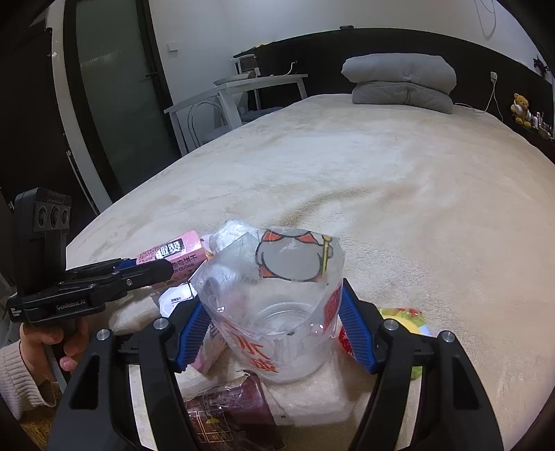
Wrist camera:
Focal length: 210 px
Which is nearest the camera out of the yellow-green round lid located at [406, 314] and point [125, 141]?
The yellow-green round lid located at [406, 314]
Which is nearest the camera out of point [339, 264] and point [334, 70]?
Point [339, 264]
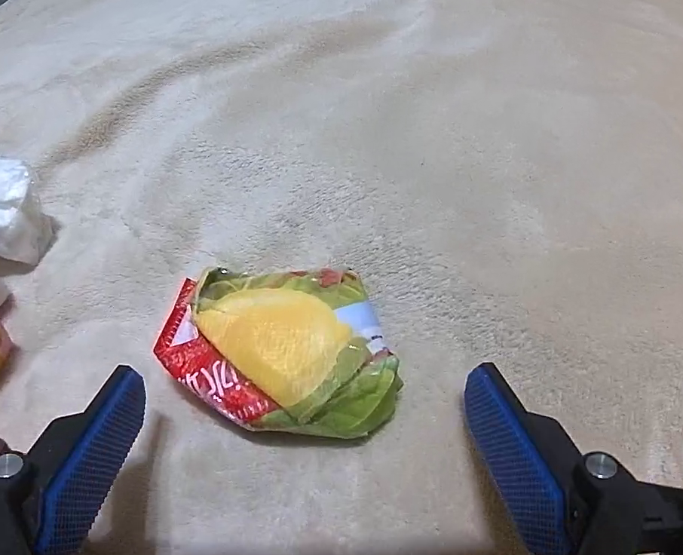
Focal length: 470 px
Which is nearest the camera out of the yellow snack bag located at [284, 346] and point [157, 368]?
The yellow snack bag located at [284, 346]
Which is nearest the camera out of point [244, 427] and point [143, 1]?
Point [244, 427]
